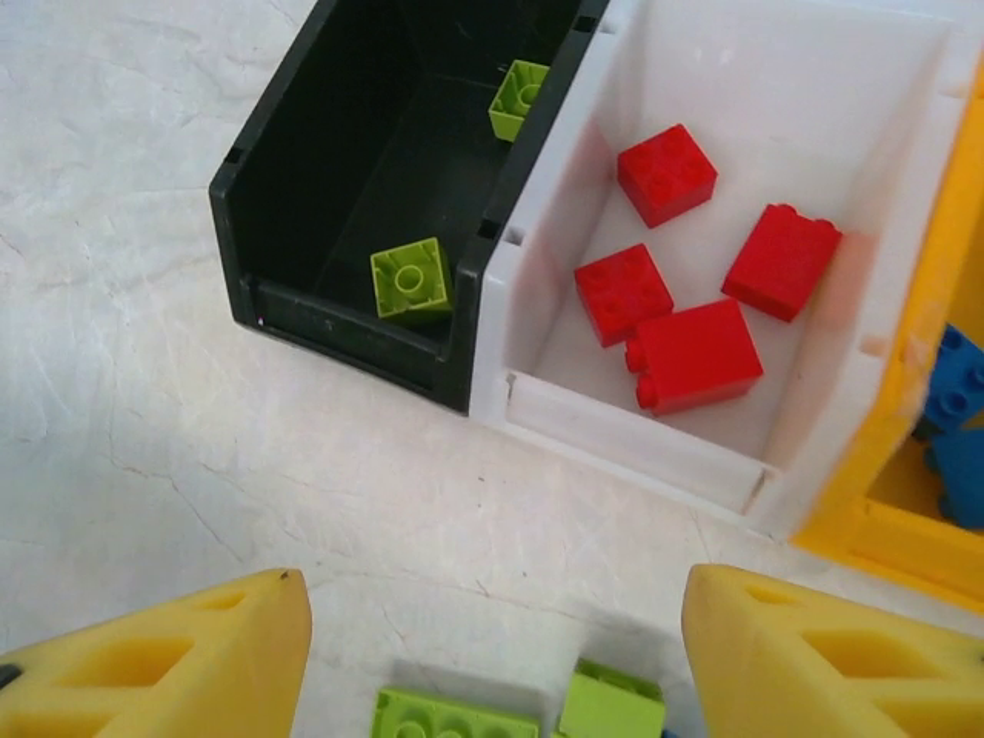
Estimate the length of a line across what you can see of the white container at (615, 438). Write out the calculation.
Real size ≈ 12.0 cm
Edges: (546, 142), (908, 281)
Size in pixels = √((908 − 546)² + (281 − 142)²) = 388 px
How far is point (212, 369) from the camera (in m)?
0.305
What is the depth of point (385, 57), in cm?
29.0
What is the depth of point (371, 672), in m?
0.247
